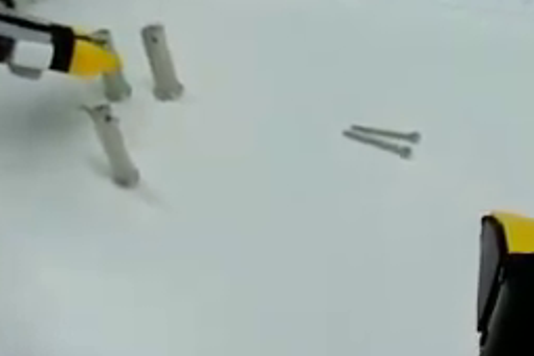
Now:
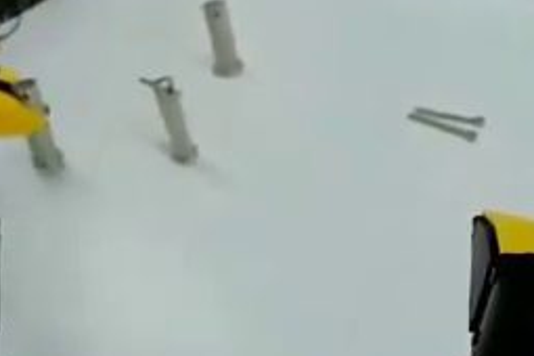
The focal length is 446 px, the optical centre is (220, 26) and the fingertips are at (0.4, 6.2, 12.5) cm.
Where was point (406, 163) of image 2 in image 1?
[344, 182]
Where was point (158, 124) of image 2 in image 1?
[97, 150]
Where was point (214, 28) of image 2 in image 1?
[152, 52]
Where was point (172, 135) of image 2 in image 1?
[112, 160]
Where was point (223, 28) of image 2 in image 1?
[161, 52]
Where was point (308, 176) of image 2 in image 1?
[245, 197]
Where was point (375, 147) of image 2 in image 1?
[312, 168]
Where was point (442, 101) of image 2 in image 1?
[379, 118]
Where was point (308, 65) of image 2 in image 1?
[246, 87]
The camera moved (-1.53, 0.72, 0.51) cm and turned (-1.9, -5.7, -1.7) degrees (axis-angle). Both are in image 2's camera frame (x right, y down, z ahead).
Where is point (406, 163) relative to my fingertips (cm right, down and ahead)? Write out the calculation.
Same point in image 1: (344, 182)
Lens distortion: too large to triangulate
Estimated depth ≈ 25.1 cm
Right of the camera ≈ 11.6 cm
Down from the camera ≈ 8.5 cm
From the fingertips = (right, down, depth) - fingertips = (11.6, 8.5, 25.1) - (0.4, 6.2, 12.5) = (11.2, 2.3, 12.6) cm
Would the fingertips close on that exact spot? no
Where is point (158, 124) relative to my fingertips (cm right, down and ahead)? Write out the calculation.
Same point in image 1: (97, 150)
Lens distortion: too large to triangulate
Estimated depth ≈ 34.0 cm
Right of the camera ≈ -4.9 cm
Down from the camera ≈ 7.7 cm
From the fingertips = (right, down, depth) - fingertips = (-4.9, 7.7, 34.0) - (0.4, 6.2, 12.5) = (-5.3, 1.5, 21.5) cm
Would the fingertips close on that exact spot? no
